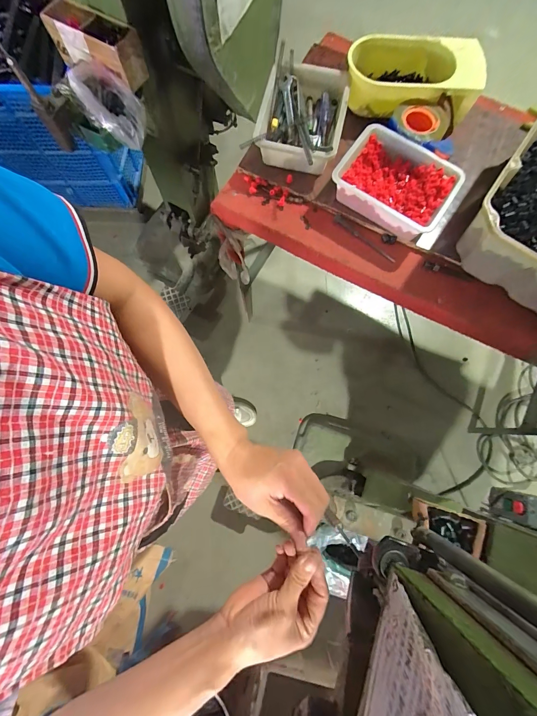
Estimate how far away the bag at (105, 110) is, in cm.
75.6
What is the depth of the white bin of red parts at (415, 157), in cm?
66.2
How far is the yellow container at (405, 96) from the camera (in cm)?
67.8
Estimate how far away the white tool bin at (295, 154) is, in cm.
68.1
